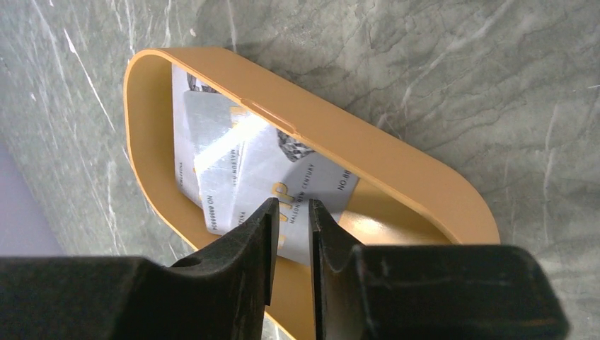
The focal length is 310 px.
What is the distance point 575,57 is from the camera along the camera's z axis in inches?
3.49

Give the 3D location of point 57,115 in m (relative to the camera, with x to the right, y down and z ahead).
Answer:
(-0.295, -0.063, 0.361)

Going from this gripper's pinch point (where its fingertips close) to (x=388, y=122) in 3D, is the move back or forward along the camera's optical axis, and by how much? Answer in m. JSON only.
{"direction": "back", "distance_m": 0.021}

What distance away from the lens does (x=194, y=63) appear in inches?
5.05

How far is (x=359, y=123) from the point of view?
0.12 meters

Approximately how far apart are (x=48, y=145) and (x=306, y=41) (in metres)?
0.46

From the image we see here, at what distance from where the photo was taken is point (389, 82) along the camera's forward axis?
122 mm

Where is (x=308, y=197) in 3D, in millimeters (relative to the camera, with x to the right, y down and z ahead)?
(2, 14, 149)

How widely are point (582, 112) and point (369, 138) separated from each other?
0.212ft

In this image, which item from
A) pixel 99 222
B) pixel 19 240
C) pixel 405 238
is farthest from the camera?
pixel 19 240

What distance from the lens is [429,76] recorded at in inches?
4.46

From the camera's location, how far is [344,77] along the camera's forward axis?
0.436 feet

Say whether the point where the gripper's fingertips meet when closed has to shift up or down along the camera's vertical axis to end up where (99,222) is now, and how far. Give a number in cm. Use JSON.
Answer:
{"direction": "down", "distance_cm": 5.5}

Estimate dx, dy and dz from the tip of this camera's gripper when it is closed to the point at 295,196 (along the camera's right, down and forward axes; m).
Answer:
(0.001, -0.005, 0.002)

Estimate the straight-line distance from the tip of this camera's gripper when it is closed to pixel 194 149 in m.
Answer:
0.06

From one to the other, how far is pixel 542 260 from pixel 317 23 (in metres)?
0.13

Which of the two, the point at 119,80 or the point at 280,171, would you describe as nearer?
the point at 280,171

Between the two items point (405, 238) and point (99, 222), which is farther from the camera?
point (99, 222)

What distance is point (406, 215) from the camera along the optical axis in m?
0.13

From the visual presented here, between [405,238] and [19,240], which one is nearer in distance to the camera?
[405,238]

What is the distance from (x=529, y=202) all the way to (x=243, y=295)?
0.10m

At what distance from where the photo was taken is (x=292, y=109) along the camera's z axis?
0.12 meters

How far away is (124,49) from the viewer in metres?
0.23

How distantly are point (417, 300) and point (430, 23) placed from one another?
104mm

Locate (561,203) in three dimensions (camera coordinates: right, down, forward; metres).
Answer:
(0.087, 0.012, 0.103)

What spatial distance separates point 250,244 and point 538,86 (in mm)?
102

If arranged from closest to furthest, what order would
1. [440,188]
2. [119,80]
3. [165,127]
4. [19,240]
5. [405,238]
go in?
[440,188]
[405,238]
[165,127]
[119,80]
[19,240]
